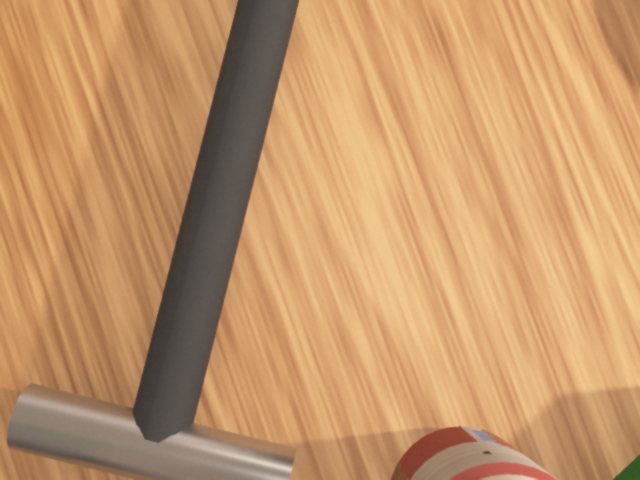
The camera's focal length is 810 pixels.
<question>Is the spot at pixel (412, 463) less than 0.7 m out from the lens?
A) No
B) Yes</question>
<answer>B)</answer>
<question>Tell me the distance from the viewpoint to the spot at pixel (187, 456).
A) 0.572 m
B) 0.169 m
C) 0.311 m</question>
<answer>C)</answer>
<question>How much distance separates the camera from the spot at pixel (224, 133)?
A) 0.153 m
B) 0.072 m
C) 0.322 m</question>
<answer>C)</answer>
<question>Estimate the real-world distance between the spot at pixel (224, 133) and the spot at pixel (412, 463).
A) 0.293 m
B) 0.147 m
C) 0.581 m</question>
<answer>B)</answer>
<question>What's the distance from my viewpoint to the spot at pixel (266, 268)?
A) 0.343 m
B) 0.564 m</question>
<answer>A)</answer>
